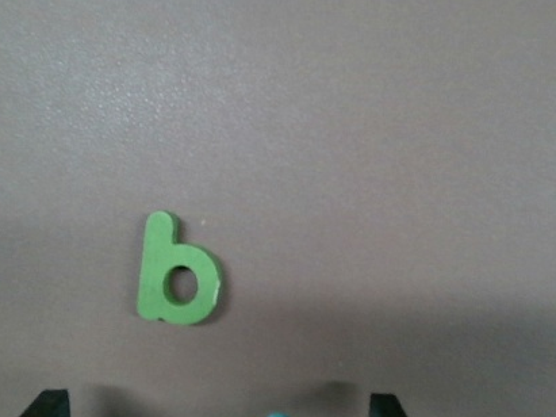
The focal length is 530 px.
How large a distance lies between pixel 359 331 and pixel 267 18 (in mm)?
100

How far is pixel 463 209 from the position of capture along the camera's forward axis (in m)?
0.158

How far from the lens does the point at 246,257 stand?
0.529 feet

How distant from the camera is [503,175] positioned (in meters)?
0.158

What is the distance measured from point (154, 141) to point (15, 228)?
0.054 m

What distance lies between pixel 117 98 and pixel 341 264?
87 millimetres

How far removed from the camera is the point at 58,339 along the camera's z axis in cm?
16.4

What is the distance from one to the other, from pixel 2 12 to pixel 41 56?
0.78 inches

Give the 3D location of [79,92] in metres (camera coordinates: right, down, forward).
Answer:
(-0.063, -0.037, 0.165)

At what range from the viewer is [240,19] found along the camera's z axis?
0.163m

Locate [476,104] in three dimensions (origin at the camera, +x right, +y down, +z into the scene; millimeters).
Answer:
(59, -31, 158)

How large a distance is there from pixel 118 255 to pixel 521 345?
12.6 centimetres

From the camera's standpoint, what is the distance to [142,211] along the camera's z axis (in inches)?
6.42

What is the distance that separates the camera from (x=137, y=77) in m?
0.164

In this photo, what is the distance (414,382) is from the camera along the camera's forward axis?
0.518 ft

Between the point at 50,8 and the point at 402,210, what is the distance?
128 mm

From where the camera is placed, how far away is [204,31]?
16.3 centimetres

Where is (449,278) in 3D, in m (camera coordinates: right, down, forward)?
(0.051, 0.021, 0.158)
